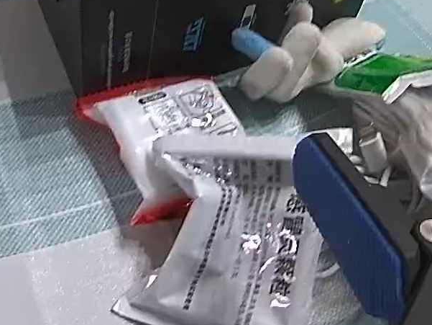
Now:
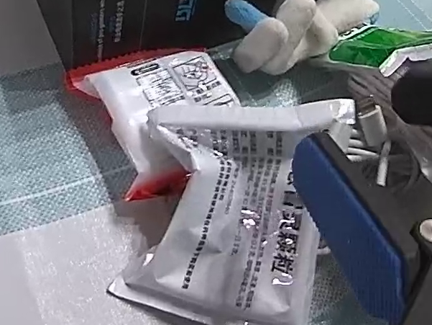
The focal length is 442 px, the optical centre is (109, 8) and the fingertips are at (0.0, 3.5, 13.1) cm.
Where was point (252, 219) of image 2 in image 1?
[251, 243]
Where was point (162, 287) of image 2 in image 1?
[164, 308]
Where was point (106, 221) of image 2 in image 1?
[112, 244]
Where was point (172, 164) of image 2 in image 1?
[175, 191]
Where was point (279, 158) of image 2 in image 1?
[279, 185]
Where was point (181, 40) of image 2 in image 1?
[188, 69]
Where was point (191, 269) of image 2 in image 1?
[192, 290]
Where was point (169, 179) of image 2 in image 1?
[173, 205]
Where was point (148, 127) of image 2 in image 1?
[153, 155]
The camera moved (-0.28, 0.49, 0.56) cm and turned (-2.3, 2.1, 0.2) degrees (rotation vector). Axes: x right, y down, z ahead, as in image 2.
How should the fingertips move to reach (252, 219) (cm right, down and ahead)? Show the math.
In image 1: (251, 243)
Lens distortion: too large to triangulate
Estimated depth ≈ 12.2 cm
Right of the camera ≈ 4.4 cm
Down from the camera ≈ 6.6 cm
From the fingertips = (right, down, depth) - fingertips = (4.4, 6.6, 12.2) - (0.0, 3.5, 13.1) = (4.4, 3.1, -0.9) cm
Would the fingertips close on that exact spot? no
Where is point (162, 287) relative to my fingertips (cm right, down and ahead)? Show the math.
In image 1: (164, 308)
Lens distortion: too large to triangulate
Estimated depth ≈ 12.4 cm
Right of the camera ≈ 1.7 cm
Down from the camera ≈ 9.2 cm
From the fingertips = (right, down, depth) - fingertips = (1.7, 9.2, 12.4) - (0.0, 3.5, 13.1) = (1.7, 5.7, -0.7) cm
Would the fingertips close on that exact spot? no
